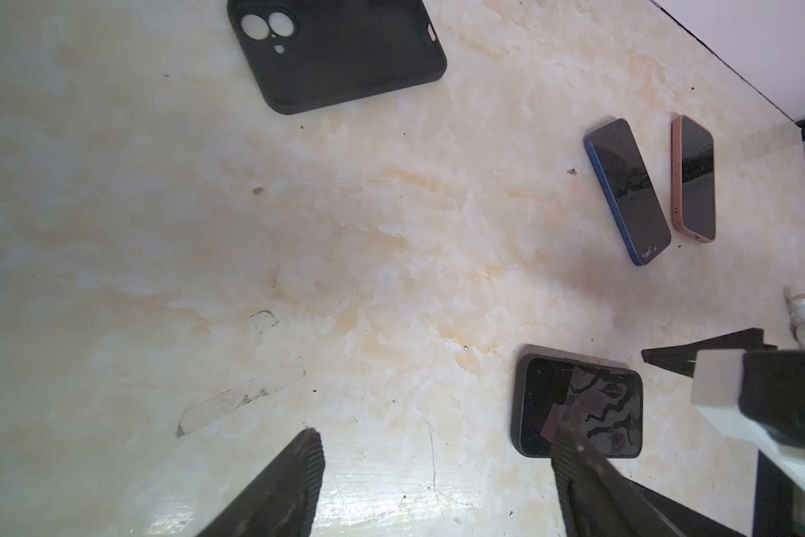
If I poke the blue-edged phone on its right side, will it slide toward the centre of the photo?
yes

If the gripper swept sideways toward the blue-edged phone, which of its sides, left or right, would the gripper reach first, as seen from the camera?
left

